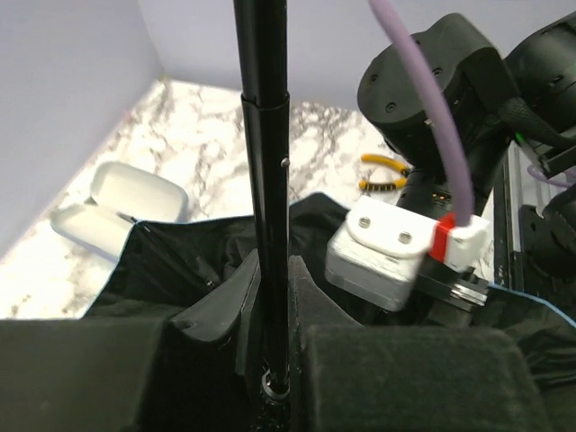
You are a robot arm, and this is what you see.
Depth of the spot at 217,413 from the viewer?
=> about 5.1 cm
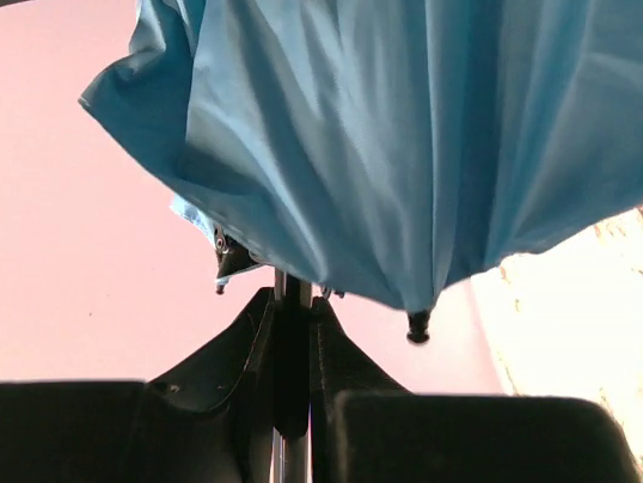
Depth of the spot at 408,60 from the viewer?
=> about 9.1 cm
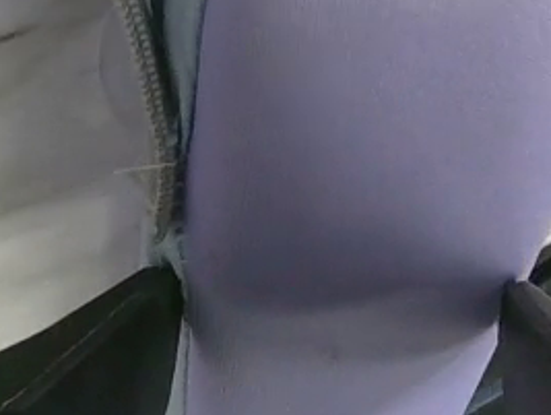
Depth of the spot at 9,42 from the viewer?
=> about 13.3 cm
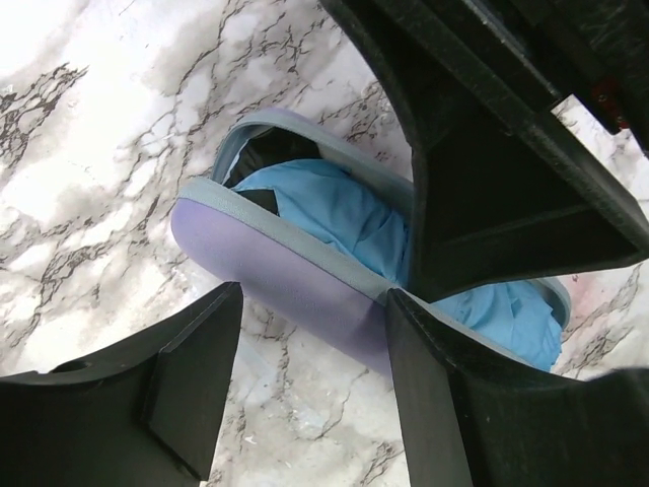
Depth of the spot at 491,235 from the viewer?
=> about 12.2 cm
